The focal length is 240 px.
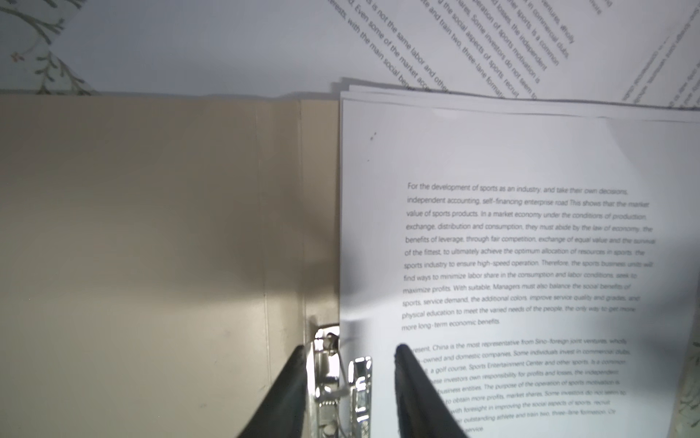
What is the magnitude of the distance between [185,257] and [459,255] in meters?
0.141

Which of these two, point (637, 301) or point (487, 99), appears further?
point (637, 301)

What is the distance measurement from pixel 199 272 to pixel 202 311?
0.062 feet

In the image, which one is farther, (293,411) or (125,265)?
(125,265)

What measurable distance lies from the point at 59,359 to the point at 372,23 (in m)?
0.216

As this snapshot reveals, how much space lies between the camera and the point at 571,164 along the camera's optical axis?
13.3 centimetres

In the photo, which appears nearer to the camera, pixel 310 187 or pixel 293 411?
pixel 293 411

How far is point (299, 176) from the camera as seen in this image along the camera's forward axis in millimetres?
122

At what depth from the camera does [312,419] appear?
134 millimetres

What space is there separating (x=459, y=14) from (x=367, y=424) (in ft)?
0.672

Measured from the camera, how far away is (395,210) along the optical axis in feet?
0.418

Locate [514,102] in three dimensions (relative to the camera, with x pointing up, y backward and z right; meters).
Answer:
(0.056, -0.127, 0.085)

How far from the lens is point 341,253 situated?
0.127 meters

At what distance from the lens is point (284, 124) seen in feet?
0.389

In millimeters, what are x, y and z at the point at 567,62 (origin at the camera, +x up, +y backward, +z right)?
(76, -127, 113)

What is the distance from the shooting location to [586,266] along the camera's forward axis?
0.461 feet

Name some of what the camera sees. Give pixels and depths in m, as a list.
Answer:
- tan card folder [151, 227]: 0.118 m
- shiny metal clip [329, 379]: 0.132 m

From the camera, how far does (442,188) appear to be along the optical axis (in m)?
0.128
